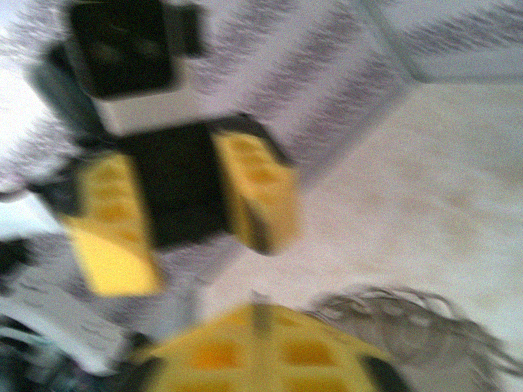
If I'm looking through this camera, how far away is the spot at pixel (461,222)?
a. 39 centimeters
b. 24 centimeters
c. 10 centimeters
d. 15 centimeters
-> a
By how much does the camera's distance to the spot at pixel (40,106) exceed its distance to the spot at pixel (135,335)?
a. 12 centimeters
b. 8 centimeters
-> a
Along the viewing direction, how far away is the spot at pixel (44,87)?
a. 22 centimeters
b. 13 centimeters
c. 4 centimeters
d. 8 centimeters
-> a
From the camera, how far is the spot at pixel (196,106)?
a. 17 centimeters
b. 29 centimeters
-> a
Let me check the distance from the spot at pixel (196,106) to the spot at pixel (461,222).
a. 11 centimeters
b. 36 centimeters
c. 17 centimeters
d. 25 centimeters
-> b
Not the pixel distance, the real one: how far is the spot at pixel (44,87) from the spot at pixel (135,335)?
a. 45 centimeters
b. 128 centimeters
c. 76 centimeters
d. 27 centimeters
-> a
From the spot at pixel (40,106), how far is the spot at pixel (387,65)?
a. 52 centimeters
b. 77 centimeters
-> b
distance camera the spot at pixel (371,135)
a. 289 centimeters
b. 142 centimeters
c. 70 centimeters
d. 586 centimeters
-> c
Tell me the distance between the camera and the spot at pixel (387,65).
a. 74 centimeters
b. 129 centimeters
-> a
